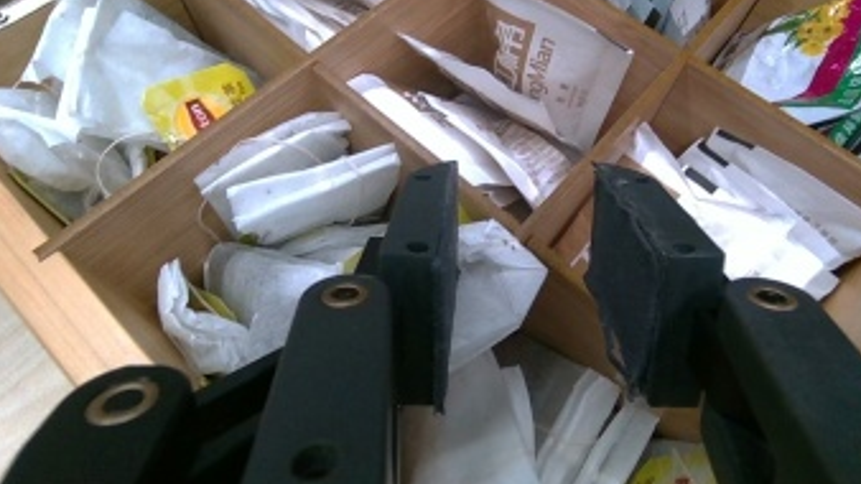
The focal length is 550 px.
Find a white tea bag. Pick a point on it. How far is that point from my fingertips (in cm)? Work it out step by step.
Where the fingertips would meet: pixel (528, 220), depth ~ 11.4 cm
White tea bag: pixel (289, 202), depth ~ 12.7 cm
Forward = object depth - fingertip depth = 12.7 - 11.4 = 1.3 cm
Right of the fingertips ~ -5.4 cm
Down from the fingertips ~ -0.3 cm
Distance = sqrt(forward**2 + right**2 + down**2) = sqrt(1.3**2 + (-5.4)**2 + (-0.3)**2) = 5.6 cm
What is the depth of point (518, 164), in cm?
15.1
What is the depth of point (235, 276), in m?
0.135
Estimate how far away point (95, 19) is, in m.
0.145
